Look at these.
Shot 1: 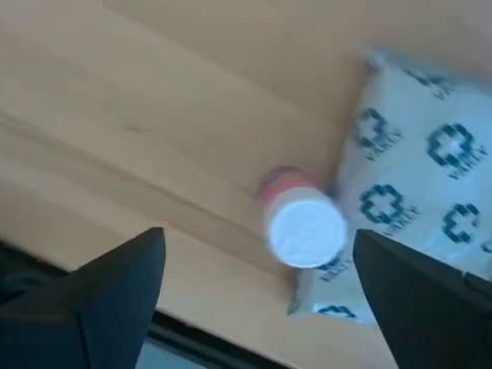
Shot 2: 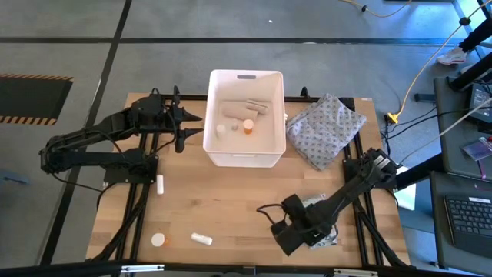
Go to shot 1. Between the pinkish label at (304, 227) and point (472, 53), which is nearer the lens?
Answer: The pinkish label at (304, 227).
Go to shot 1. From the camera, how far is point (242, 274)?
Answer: Roughly 24.8cm.
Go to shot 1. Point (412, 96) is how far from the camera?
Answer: Roughly 17.3cm.
